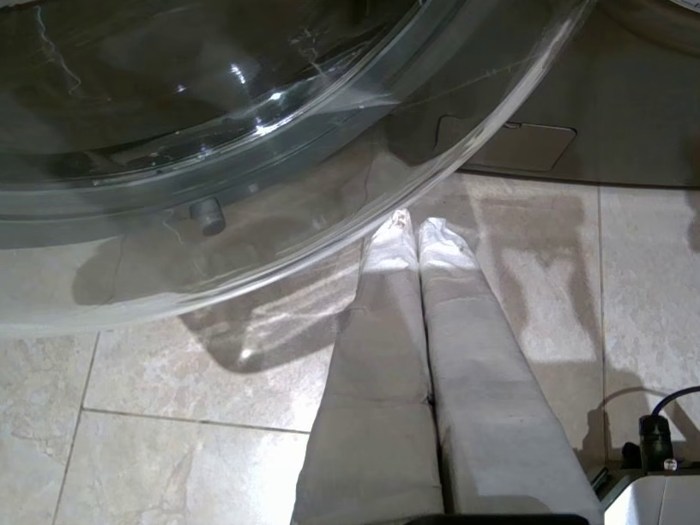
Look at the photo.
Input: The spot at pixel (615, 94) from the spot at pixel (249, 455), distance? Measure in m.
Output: 0.62 metres
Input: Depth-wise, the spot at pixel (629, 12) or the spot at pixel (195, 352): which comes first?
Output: the spot at pixel (629, 12)
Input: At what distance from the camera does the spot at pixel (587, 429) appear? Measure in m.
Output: 0.72 metres
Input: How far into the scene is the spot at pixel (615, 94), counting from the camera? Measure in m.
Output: 0.63 metres
